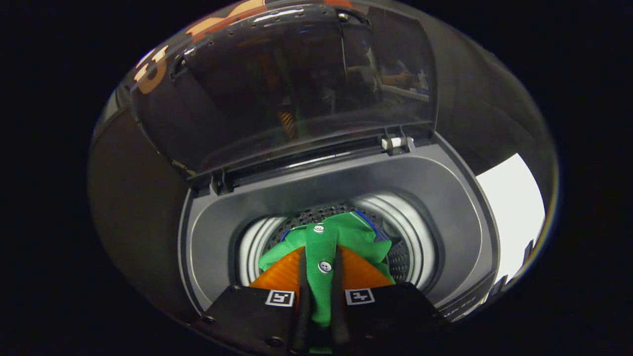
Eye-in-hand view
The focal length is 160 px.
So how much further back is the spot at (340, 257) than the spot at (271, 287), then?
roughly 3.8 cm
what is distance of the spot at (351, 276) to the camera
roughly 9.0 cm
Is the spot at (407, 286) nearer to the camera than the spot at (281, 275), or the other way round?
the spot at (407, 286)
What is the distance between the camera and the spot at (278, 288)?
roughly 7.6 cm
How far off is the spot at (351, 283) from whoever took this picture?
roughly 8.2 cm
Q: distance between the spot at (351, 276) and the spot at (407, 286)?
roughly 3.9 cm
How far apart, point to point, are the spot at (271, 287) and the spot at (351, 283)?
roughly 5.0 cm
